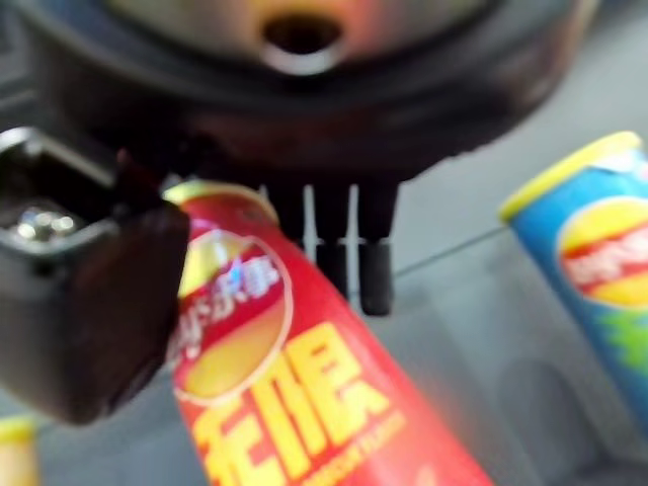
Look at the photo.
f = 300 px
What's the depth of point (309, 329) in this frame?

7.1 cm.

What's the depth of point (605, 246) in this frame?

14.2 cm.

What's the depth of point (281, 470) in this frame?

6.1 cm.

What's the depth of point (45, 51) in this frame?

4.4 cm.

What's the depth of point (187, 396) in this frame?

7.2 cm.

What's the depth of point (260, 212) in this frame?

8.9 cm.

